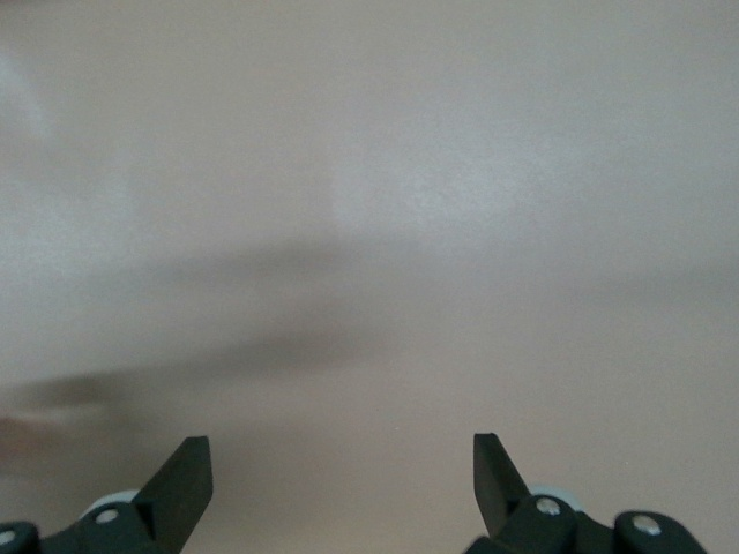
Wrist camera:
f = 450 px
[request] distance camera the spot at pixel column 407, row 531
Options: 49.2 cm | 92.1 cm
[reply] 49.2 cm
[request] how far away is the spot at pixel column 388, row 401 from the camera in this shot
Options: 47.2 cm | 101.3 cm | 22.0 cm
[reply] 47.2 cm
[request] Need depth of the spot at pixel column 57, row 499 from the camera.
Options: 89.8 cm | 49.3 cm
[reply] 49.3 cm
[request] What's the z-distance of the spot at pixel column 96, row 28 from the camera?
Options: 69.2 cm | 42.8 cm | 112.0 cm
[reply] 42.8 cm
